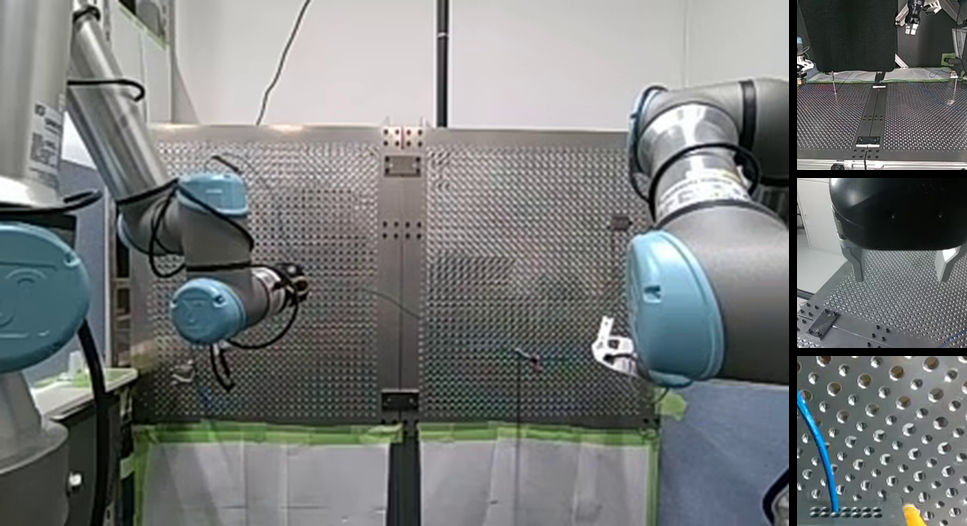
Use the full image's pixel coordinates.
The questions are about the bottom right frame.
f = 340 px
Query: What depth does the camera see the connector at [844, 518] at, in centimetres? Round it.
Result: The depth is 12 centimetres.
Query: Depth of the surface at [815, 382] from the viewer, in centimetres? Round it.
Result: About 21 centimetres from the camera.
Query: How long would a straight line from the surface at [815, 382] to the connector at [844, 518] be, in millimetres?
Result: Somewhere around 115 millimetres.
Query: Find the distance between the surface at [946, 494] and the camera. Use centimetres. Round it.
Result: It's about 26 centimetres away.
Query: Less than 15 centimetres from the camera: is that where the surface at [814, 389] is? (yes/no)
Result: No
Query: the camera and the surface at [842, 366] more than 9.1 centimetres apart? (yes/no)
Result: Yes
